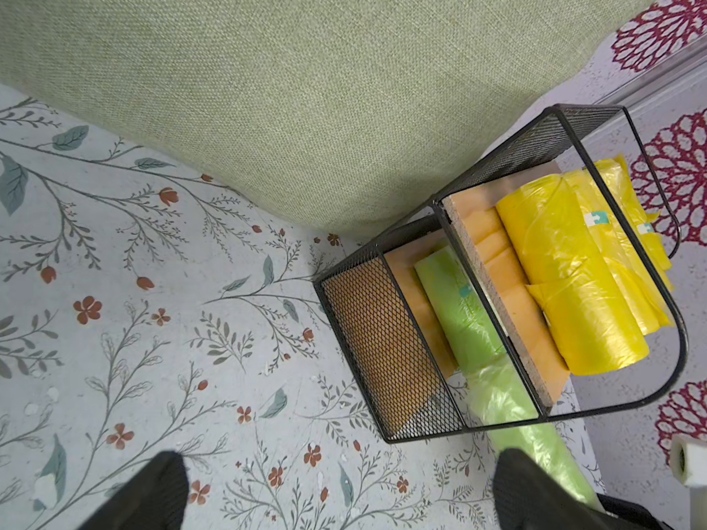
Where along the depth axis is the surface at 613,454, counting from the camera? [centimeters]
66 cm
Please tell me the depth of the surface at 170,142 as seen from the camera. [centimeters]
26 cm
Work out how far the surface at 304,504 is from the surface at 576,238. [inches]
11 in
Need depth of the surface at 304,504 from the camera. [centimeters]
29 cm
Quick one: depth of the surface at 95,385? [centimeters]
24 cm
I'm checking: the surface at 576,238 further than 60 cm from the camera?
Nope
